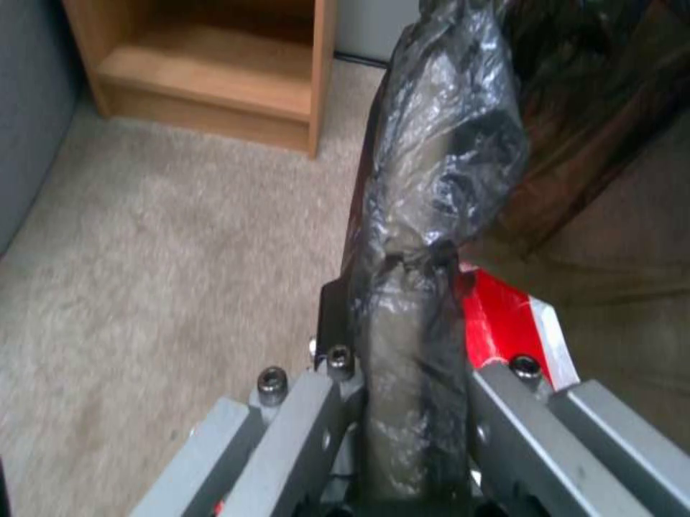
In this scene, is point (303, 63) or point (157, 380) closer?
point (157, 380)

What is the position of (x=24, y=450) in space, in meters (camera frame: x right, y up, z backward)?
(-0.323, -0.142, -0.352)

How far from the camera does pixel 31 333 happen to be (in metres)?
0.413

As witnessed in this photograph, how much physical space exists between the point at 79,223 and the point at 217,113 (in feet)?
0.834

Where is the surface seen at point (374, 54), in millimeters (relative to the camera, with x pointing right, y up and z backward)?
(68, 370, -841)

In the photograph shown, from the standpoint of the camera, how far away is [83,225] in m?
0.505

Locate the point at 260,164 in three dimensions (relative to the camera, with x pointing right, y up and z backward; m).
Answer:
(-0.152, 0.131, -0.631)

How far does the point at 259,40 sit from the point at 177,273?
1.362ft

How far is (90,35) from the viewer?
567 millimetres

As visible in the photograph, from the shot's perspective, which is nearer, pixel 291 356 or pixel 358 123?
pixel 291 356

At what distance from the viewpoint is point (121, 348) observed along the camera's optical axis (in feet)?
1.391

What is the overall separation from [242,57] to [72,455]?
549 mm

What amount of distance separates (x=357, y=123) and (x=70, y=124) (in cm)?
51.2

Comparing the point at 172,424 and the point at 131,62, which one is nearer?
the point at 172,424

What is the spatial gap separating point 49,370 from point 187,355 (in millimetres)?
144

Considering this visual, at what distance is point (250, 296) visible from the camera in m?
0.496

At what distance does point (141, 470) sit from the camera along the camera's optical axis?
36.7 centimetres

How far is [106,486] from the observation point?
1.158 feet

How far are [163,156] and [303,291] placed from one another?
1.041ft

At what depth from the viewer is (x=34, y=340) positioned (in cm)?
40.9

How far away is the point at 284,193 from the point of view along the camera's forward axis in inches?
23.71
